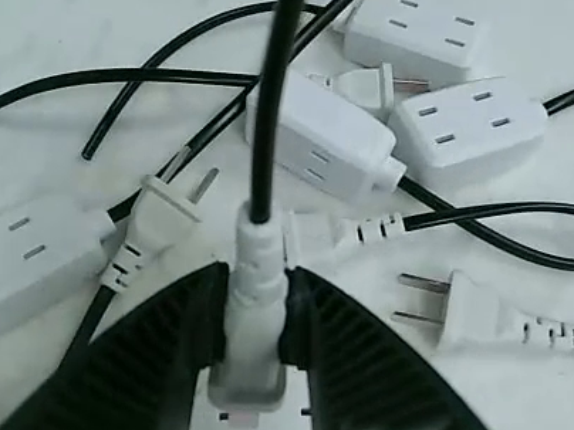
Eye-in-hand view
Let me know the depth of the white plug located at column 462, row 134.
I'd estimate 0.211 m.
How wide does the white plug located at column 462, row 134 measure?
0.033 m, roughly.
At what distance from the camera does the grey-white two-prong plug located at column 475, row 317 appear?
Around 0.194 m.
how long is the white plug located at column 462, row 134 actually, not in the image
Roughly 0.052 m.
